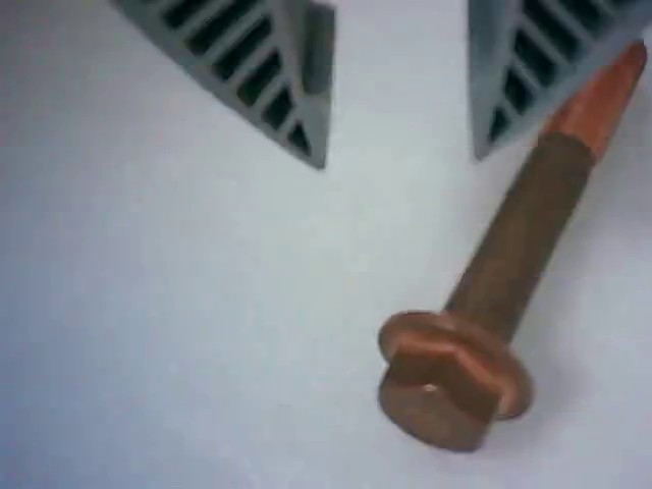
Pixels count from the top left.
Q: How far does pixel (x=205, y=310) lie from the point of view of this shot? Answer in cm. A rough figure will do. Say it as you would aloud.
A: eighteen centimetres
Q: Depth reading at pixel (x=390, y=307)? Answer in cm. A rough figure will do. Say it as you would aloud.
A: nineteen centimetres
Q: Can you estimate how far pixel (x=551, y=321) is from pixel (x=205, y=310)? Answer in cm. A rough figure will do. Say it as you would aloud.
A: fifteen centimetres
Q: What's the depth of pixel (x=291, y=354) in this frame? Answer in cm. A rough figure will do. Say it as you would aloud.
A: nineteen centimetres
